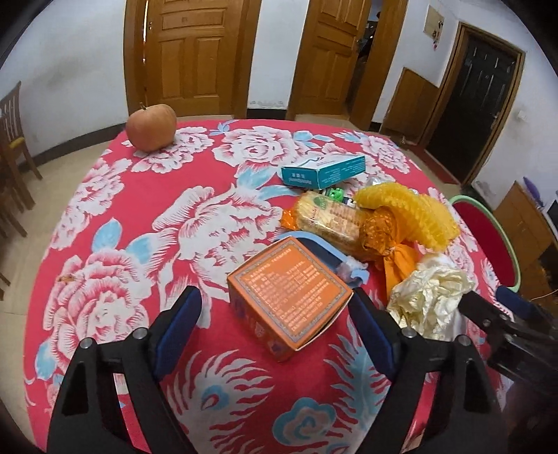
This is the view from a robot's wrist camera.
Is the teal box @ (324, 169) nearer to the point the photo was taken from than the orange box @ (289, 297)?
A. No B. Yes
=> A
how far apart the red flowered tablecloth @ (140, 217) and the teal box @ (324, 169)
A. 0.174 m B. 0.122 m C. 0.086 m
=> A
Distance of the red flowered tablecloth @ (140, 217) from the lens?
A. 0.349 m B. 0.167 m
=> B
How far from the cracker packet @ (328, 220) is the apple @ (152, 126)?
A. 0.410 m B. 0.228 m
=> B
